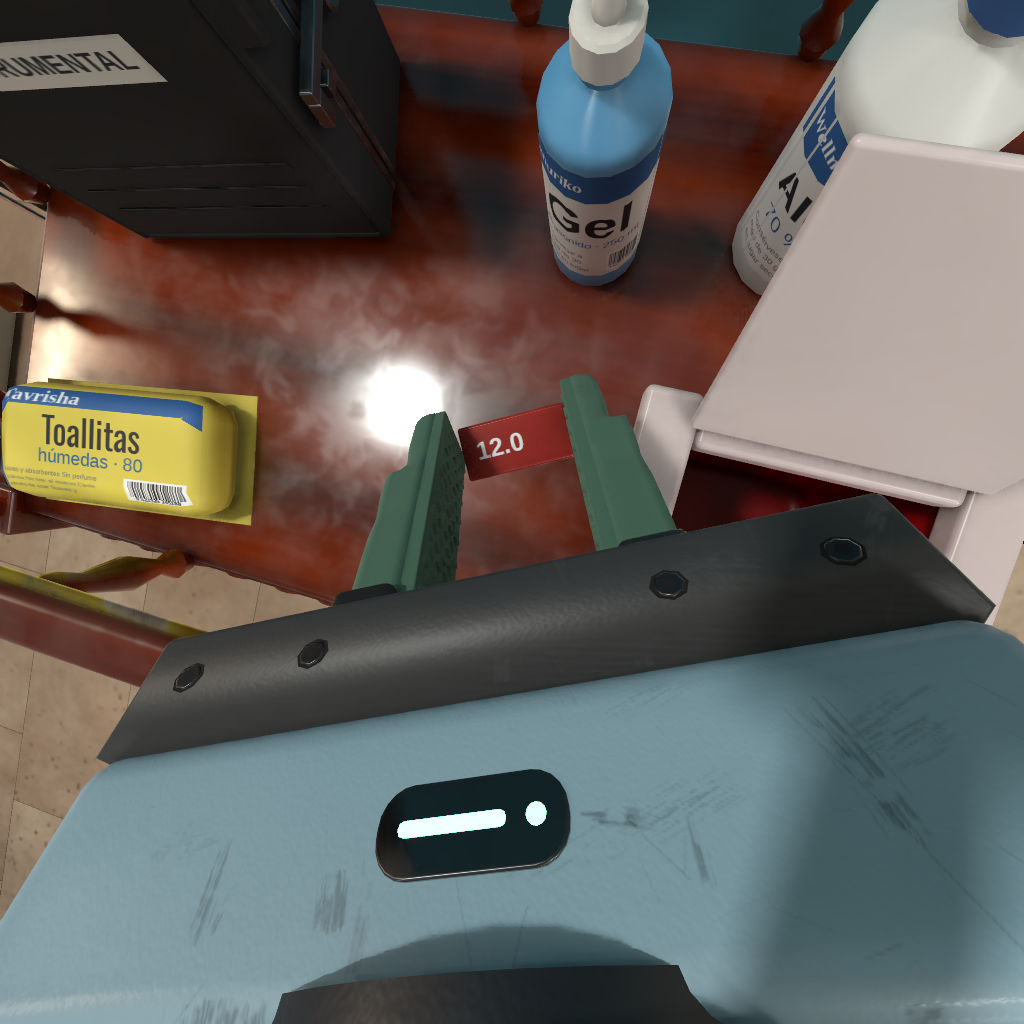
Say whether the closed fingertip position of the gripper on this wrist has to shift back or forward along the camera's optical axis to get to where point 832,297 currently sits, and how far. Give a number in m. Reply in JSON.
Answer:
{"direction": "back", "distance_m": 0.036}

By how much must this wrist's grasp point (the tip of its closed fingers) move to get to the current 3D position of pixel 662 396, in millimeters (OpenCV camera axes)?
(57, -14, 25)

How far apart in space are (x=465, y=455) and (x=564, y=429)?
0.110 feet

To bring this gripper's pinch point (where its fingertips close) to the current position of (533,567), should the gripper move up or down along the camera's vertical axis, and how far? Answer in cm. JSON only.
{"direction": "down", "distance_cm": 3.7}

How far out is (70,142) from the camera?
0.816ft

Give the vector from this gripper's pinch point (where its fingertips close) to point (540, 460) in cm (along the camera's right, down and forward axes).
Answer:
(1.0, 1.2, 0.2)

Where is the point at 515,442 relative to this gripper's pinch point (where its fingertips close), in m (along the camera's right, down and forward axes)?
(0.002, 0.006, 0.002)

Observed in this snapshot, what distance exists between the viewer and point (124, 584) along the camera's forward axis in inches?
12.46

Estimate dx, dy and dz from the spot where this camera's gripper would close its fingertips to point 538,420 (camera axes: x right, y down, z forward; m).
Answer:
(0.009, -0.001, 0.000)

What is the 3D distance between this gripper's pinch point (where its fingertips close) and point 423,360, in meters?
0.212

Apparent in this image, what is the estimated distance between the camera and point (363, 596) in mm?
87

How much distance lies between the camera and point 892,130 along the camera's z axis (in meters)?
0.165

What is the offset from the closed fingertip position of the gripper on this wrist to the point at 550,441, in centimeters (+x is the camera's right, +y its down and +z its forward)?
(1.3, 0.6, 0.1)

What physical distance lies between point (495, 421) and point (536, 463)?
0.019 meters

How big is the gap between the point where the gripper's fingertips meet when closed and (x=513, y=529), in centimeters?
19.0

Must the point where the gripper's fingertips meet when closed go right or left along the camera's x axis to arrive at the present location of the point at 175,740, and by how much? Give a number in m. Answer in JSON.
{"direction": "left", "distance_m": 0.044}

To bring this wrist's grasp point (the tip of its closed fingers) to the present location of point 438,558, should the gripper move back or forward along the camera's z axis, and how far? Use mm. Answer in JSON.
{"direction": "back", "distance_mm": 42}

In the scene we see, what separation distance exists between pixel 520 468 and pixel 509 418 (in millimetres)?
17

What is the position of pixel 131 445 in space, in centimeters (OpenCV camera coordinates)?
(-26.6, -4.6, 32.5)

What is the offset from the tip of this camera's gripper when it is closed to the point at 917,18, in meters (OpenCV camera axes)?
(0.134, -0.133, 0.003)
